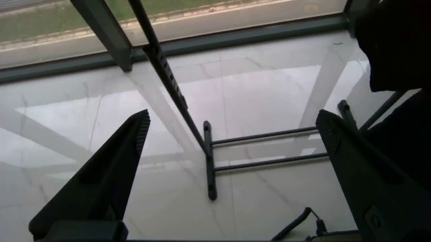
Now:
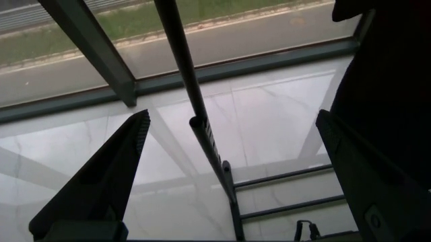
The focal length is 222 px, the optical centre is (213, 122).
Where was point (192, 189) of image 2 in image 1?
[174, 144]
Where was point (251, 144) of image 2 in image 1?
[232, 109]
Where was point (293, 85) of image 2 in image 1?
[279, 57]
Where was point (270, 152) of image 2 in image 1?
[249, 116]
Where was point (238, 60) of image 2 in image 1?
[229, 32]
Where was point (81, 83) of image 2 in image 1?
[84, 49]
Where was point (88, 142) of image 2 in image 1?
[87, 100]
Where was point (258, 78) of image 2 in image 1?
[247, 49]
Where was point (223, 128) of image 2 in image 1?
[208, 93]
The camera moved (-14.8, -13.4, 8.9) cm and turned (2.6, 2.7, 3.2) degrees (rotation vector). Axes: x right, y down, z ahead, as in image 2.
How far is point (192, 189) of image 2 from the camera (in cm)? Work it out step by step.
Same point in image 1: (174, 144)
Lens distortion: small
Without the rotation = (174, 144) rotated by (-2.6, -2.7, -3.2) degrees = (164, 157)
Disparity in y = 157 − 189 = -32 px
Pixels from centre = 157 − 122 = 35 px
Depth = (focal length × move down − pixels from centre × move ahead) ÷ disparity = (222 × (-13.4) − 35 × 8.9) ÷ (-32) = (-2974.8 − 311.5) ÷ (-32) = -3286.3 ÷ (-32) = 102.7 cm
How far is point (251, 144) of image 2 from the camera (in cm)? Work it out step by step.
Same point in image 1: (232, 109)
Lens distortion: small
Without the rotation = (232, 109) rotated by (-2.6, -2.7, -3.2) degrees = (221, 118)
Disparity in x = 221 − 251 = -30 px
Pixels from centre = 221 − 213 = 8 px
Depth = (focal length × move right − pixels from centre × move ahead) ÷ disparity = (222 × (-14.8) − 8 × 8.9) ÷ (-30) = (-3285.6 − 71.2) ÷ (-30) = -3356.8 ÷ (-30) = 111.9 cm
